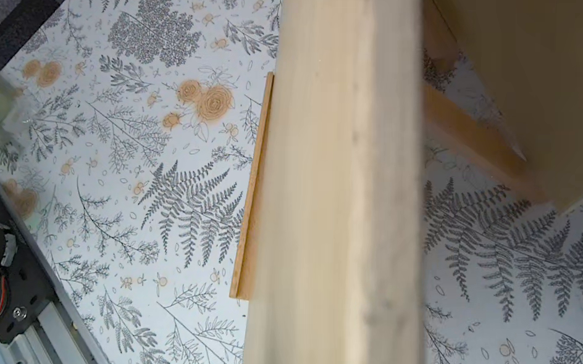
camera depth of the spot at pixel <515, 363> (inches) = 12
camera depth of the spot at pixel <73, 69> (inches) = 22
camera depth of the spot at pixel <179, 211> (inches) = 17
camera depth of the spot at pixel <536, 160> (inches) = 11
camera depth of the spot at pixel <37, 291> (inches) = 18
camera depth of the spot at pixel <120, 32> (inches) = 22
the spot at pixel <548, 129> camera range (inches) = 11
